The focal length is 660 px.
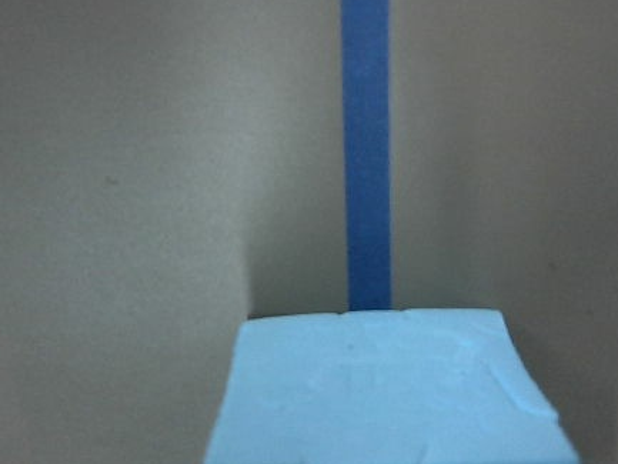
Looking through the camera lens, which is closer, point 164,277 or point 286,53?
point 286,53

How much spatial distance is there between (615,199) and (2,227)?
0.142m

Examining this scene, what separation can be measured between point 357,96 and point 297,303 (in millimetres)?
51

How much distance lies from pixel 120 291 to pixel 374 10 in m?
0.089

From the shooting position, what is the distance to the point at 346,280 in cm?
15.5

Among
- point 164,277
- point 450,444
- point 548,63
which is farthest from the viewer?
point 164,277

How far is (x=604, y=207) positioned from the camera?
0.143 meters

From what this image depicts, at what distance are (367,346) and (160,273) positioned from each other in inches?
2.07

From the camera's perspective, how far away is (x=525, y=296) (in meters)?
0.152

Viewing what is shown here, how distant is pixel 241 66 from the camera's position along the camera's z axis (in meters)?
0.141

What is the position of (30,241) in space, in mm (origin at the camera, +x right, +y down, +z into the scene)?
(-67, 2, 160)

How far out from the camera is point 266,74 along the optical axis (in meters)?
0.141

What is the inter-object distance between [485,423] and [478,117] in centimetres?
6.3

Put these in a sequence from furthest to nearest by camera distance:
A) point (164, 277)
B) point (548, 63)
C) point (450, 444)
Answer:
point (164, 277) > point (548, 63) > point (450, 444)

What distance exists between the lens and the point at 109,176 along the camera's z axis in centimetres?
15.3

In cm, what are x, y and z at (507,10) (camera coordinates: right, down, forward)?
(4.1, -4.5, 13.2)

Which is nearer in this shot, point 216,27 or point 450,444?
point 450,444

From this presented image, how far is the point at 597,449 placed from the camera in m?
0.162

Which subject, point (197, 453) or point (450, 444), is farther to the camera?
point (197, 453)

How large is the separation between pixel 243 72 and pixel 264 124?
0.040ft

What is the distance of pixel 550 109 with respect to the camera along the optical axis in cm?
13.7

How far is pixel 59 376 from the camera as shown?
0.172 meters

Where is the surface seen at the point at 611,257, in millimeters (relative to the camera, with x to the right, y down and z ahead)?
(68, 6, 147)
